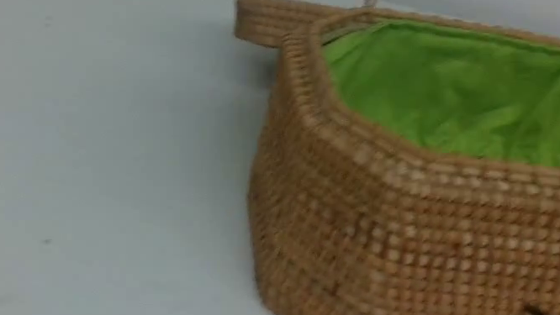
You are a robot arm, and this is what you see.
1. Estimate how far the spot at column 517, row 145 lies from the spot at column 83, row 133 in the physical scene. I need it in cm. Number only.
27.5
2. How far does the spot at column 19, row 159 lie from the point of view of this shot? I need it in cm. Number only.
44.9
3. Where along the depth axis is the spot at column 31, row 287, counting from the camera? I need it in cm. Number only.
37.1
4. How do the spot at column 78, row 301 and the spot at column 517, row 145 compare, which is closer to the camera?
spot at column 78, row 301
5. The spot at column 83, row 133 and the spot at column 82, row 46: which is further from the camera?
spot at column 82, row 46
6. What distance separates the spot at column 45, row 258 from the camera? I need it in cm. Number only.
38.9
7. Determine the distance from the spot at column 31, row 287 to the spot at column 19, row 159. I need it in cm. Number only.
10.6
